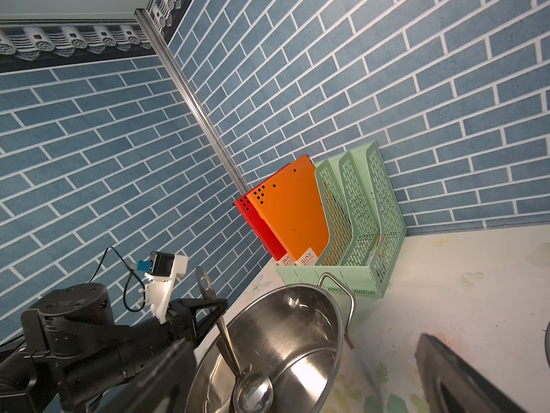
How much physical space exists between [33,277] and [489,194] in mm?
1107

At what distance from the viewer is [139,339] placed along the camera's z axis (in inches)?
12.52

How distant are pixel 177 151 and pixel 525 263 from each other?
1.015 metres

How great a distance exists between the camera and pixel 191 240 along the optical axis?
0.882 metres

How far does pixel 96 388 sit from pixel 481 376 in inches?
14.96

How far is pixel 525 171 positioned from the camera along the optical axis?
43.6cm

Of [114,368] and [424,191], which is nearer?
[114,368]

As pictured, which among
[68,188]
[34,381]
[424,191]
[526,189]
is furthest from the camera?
[68,188]

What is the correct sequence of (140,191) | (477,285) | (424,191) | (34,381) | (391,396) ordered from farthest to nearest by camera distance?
(140,191) → (424,191) → (477,285) → (391,396) → (34,381)

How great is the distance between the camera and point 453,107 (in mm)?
473

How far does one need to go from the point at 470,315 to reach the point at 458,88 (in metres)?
0.417

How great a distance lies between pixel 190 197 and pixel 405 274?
0.750 metres

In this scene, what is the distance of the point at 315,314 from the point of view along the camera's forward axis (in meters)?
0.440

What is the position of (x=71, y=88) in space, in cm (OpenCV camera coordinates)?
(-56.9, -31.0, 73.5)

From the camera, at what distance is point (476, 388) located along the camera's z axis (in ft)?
0.190

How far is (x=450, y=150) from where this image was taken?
0.513m

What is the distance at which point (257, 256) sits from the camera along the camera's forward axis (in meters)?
1.050

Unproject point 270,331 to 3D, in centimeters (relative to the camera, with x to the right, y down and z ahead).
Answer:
(-0.6, 24.4, 48.2)

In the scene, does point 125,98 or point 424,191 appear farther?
point 125,98

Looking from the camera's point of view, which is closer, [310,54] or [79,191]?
[310,54]

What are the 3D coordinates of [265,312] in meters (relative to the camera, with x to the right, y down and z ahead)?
(-0.017, 0.205, 0.483)

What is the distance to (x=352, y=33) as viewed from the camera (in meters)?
0.524

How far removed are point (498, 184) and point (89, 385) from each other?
777 millimetres
